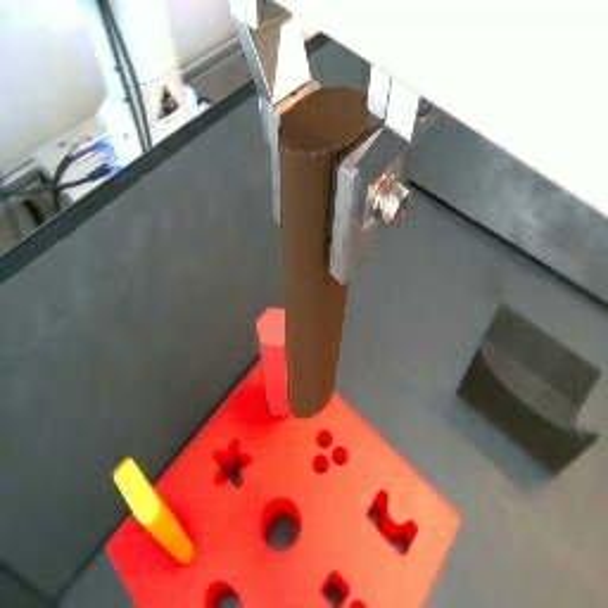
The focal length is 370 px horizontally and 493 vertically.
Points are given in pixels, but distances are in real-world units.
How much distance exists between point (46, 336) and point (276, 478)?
9.52 inches

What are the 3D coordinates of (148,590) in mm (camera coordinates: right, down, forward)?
(-128, 183, 317)

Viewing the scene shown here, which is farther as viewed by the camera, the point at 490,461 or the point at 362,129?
the point at 490,461

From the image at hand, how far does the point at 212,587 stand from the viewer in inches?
12.71

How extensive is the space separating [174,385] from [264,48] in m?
0.352

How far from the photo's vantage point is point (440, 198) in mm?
615

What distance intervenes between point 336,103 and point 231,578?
12.16 inches

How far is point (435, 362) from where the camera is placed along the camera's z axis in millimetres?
476

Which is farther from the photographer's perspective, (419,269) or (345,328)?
(419,269)

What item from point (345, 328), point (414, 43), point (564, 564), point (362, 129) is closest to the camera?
point (414, 43)

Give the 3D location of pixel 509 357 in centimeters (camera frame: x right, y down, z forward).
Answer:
(26.9, 4.8, 46.8)

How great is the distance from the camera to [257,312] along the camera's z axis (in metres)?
0.476

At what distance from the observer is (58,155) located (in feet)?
2.275

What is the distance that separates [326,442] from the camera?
394 millimetres

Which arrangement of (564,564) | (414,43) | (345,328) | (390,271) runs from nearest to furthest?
1. (414,43)
2. (564,564)
3. (345,328)
4. (390,271)

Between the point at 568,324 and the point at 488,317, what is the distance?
0.353ft

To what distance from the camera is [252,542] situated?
0.334 m

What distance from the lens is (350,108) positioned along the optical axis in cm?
12.4

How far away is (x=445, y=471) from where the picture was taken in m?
0.410

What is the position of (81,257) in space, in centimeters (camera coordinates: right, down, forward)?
(-21.3, -3.6, 36.6)

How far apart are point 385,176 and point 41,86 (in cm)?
83.8

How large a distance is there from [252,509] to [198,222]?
9.63 inches
